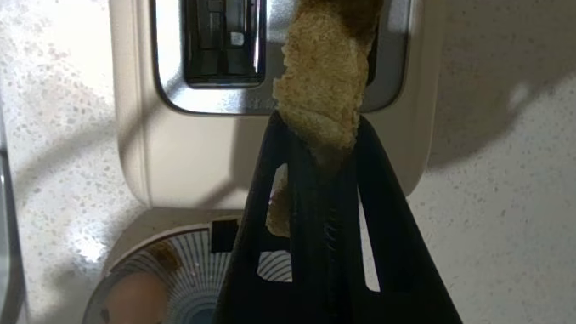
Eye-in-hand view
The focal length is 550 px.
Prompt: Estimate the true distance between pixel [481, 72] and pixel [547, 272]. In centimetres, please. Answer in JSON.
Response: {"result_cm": 17.6}

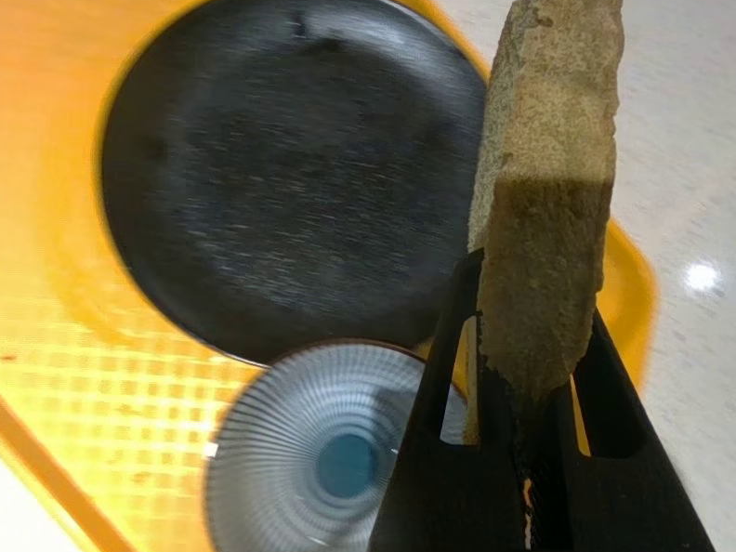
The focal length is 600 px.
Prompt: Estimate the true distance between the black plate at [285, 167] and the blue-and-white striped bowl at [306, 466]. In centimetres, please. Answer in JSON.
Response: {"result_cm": 14.7}

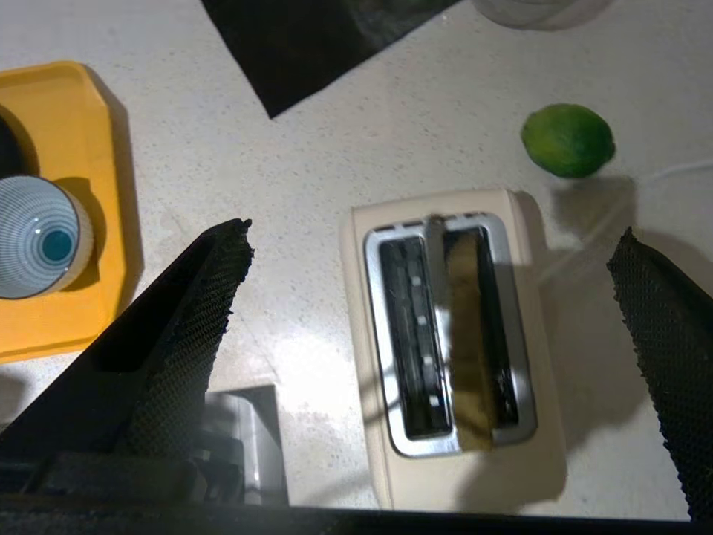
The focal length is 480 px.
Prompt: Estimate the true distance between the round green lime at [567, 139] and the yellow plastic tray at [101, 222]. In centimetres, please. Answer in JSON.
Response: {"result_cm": 45.4}

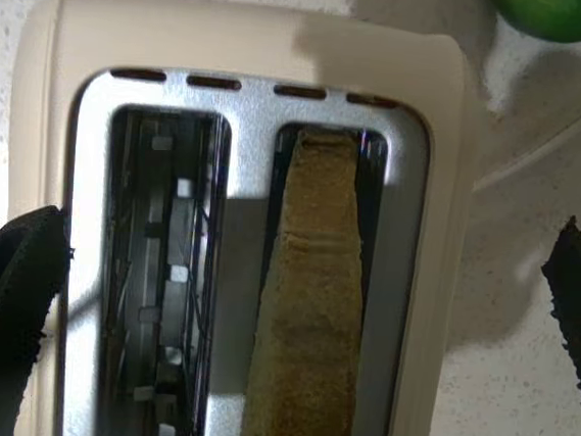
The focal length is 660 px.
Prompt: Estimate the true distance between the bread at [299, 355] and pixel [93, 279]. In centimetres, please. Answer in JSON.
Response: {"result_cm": 7.6}

